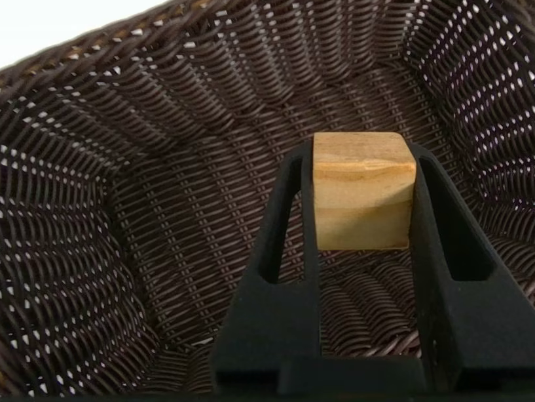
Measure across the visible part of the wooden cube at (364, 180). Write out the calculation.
Real size ≈ 3.2 cm
Edges: (364, 132), (364, 250)
Apparent size = 250 - 132 = 118 px
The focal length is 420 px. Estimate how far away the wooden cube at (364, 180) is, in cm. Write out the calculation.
Distance = focal length * real size / apparent size = 420 * 3.2 / 118 = 11.4 cm
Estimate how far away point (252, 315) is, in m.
0.07
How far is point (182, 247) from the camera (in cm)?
27.8
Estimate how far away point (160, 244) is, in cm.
27.8
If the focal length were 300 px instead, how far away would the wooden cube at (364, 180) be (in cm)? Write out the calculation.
Distance = focal length * real size / apparent size = 300 * 3.2 / 118 = 8.1 cm
